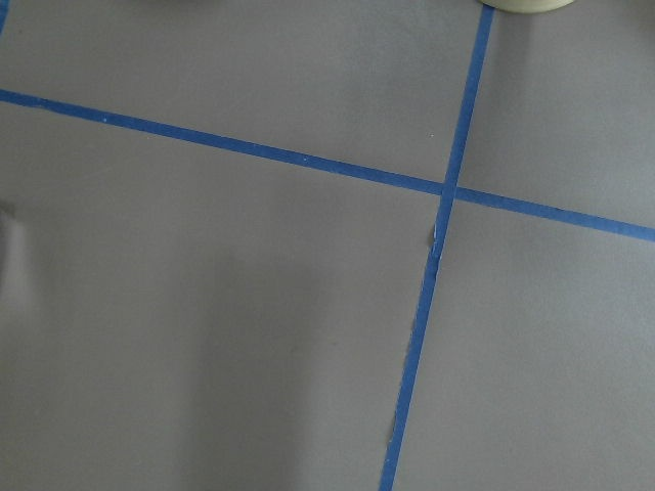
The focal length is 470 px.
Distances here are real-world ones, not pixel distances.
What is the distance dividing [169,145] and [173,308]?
133 mm

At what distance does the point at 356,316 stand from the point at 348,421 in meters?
0.082

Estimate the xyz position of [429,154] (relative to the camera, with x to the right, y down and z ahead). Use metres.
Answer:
(0.081, -0.072, 0.383)

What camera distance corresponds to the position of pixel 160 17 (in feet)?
1.310

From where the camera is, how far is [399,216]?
38.0cm

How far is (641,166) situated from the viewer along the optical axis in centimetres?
37.8

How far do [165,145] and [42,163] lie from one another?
4.09 inches

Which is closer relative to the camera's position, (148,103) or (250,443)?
(250,443)

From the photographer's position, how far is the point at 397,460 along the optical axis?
366 mm

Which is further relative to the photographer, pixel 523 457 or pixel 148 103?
pixel 148 103

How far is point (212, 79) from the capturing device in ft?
1.291

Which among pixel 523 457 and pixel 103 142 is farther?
pixel 103 142

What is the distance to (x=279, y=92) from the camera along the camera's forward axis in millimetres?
391

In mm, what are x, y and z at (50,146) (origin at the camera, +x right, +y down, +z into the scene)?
(-231, -81, 393)

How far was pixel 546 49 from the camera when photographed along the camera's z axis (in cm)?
38.7

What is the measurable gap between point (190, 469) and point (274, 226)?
201mm

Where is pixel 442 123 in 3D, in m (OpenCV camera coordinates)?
(0.093, -0.098, 0.385)

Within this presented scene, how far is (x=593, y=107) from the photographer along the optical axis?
0.383 meters

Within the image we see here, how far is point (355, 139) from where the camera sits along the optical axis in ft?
1.266

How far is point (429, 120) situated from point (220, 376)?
10.46 inches

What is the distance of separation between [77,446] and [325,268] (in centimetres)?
24.2
